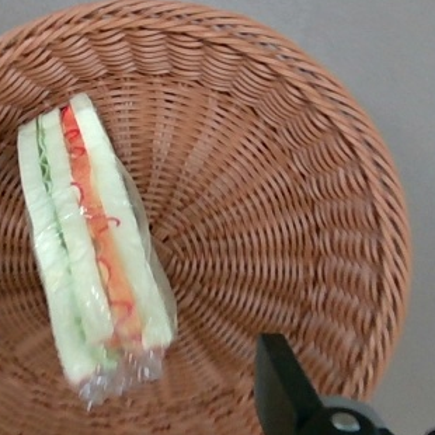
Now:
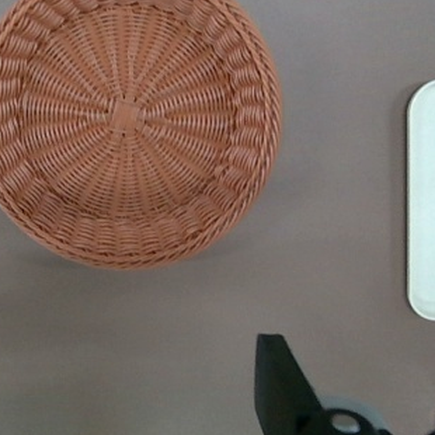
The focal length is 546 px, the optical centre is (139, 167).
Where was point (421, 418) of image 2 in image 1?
out of view
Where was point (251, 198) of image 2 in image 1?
out of view
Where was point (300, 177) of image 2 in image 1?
hidden
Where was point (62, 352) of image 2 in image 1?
out of view
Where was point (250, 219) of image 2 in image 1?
out of view
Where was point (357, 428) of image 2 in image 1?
on the gripper
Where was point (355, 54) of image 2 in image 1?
out of view
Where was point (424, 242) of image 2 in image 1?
out of view
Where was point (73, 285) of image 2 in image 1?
out of view
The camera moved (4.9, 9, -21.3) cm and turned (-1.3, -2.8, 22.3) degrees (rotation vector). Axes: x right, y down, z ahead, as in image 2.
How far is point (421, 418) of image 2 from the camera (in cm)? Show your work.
Match in image 1: out of view, so can't triangulate
Depth by eye ~ 63.2 cm
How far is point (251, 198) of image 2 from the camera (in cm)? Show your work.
Match in image 1: out of view, so can't triangulate
Depth by eye ~ 52.5 cm
